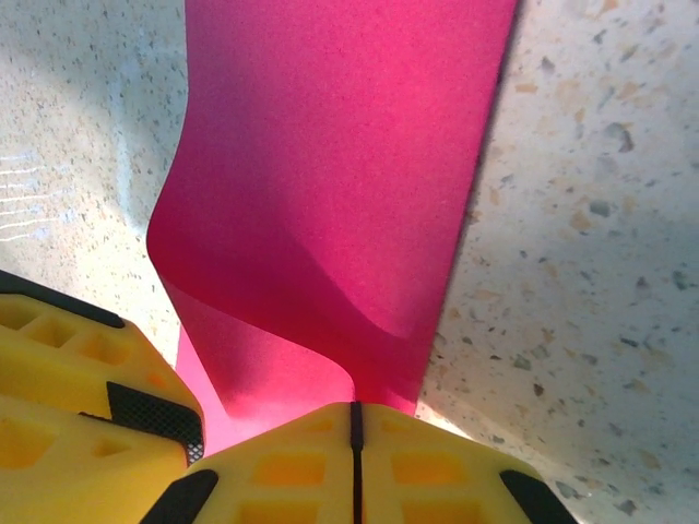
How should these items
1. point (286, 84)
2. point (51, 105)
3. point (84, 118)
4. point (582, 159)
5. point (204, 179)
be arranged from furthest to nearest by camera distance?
1. point (51, 105)
2. point (84, 118)
3. point (204, 179)
4. point (286, 84)
5. point (582, 159)

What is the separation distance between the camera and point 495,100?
0.071 meters

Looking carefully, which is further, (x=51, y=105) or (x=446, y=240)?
(x=51, y=105)

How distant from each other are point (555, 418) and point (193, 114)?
12.0cm

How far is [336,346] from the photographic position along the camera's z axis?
0.110 meters

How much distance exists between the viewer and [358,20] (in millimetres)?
81

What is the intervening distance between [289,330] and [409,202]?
53 millimetres

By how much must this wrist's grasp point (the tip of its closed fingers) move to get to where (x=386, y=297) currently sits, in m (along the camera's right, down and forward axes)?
(0.006, -0.028, 0.003)

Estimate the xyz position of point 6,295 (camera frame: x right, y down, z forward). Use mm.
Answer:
(-85, 7, 104)

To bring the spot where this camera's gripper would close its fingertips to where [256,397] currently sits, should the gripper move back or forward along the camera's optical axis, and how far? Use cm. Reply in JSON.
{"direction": "forward", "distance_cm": 3.9}

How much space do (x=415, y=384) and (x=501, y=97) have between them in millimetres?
63

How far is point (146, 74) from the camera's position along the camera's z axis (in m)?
0.142

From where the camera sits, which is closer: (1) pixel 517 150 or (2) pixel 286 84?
(1) pixel 517 150

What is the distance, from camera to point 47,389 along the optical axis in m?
0.093

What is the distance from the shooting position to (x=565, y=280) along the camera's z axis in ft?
0.234

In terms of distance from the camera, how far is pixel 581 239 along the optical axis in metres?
0.068

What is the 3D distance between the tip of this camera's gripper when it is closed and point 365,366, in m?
0.016

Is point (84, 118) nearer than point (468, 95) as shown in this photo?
No

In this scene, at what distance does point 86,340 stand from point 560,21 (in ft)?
0.381

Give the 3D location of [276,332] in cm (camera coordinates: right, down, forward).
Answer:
(-2.1, 1.9, 12.2)

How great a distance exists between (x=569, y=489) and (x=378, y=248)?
60 millimetres

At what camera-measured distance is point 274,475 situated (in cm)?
7.0

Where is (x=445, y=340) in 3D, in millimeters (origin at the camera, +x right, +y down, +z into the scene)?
(20, 16, 91)

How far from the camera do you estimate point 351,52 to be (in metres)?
0.084

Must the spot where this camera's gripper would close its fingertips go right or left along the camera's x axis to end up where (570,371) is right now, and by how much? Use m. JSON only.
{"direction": "right", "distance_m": 0.037}

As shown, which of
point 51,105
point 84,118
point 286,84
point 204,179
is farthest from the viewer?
point 51,105
